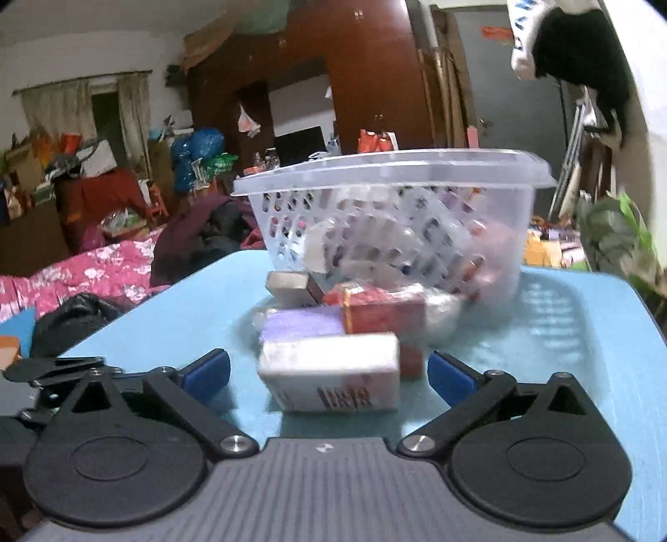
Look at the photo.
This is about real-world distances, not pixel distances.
Operator: How far is the spot at pixel x=391, y=415 to the spot at pixel x=114, y=242? Roughly is fine.
Robot: The distance is about 3.0 m.
Operator: Estimate how far from the lens the spot at pixel x=472, y=380 is. Roughly is fine.
Robot: Approximately 0.1 m.
Operator: Calculate the distance from the spot at pixel x=256, y=49 to the spot at pixel x=206, y=111. Roughly is fine.
Robot: approx 1.0 m
Operator: How far does the spot at pixel x=472, y=380 sit from the spot at pixel x=538, y=91? Roughly is fine.
Robot: It comes to 2.7 m.
